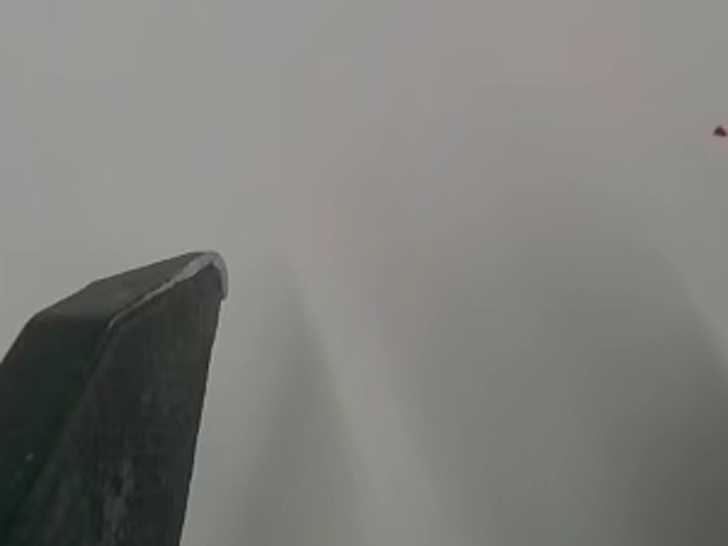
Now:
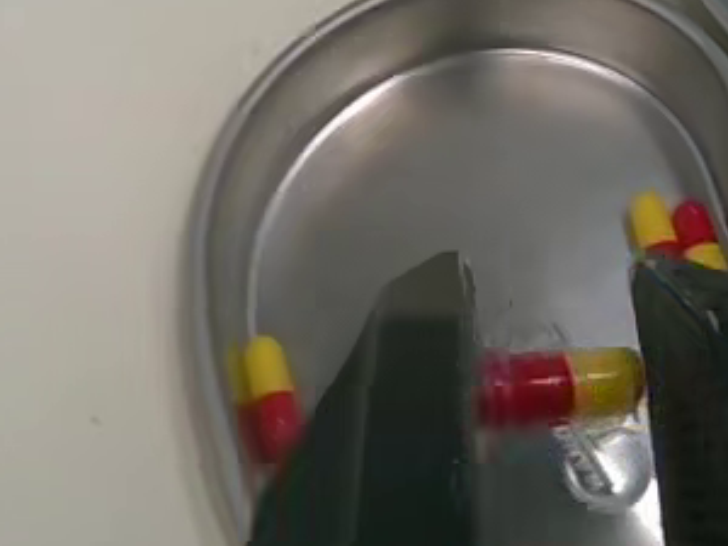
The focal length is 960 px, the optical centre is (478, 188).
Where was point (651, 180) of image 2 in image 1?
out of view
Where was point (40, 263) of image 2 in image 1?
out of view
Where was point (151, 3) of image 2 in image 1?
out of view
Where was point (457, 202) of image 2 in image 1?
out of view
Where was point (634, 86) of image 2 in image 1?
out of view
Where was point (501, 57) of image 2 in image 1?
out of view
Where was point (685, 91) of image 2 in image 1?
out of view
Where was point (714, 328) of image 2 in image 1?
on the gripper
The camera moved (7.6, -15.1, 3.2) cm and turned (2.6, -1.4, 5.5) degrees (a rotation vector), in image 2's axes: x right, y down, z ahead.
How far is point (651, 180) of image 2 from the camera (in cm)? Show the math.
Same point in image 1: out of view, so can't triangulate
Depth by eye ≈ 18.2 cm
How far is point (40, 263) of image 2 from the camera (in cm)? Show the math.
Same point in image 1: out of view, so can't triangulate
Depth by eye ≈ 17.8 cm
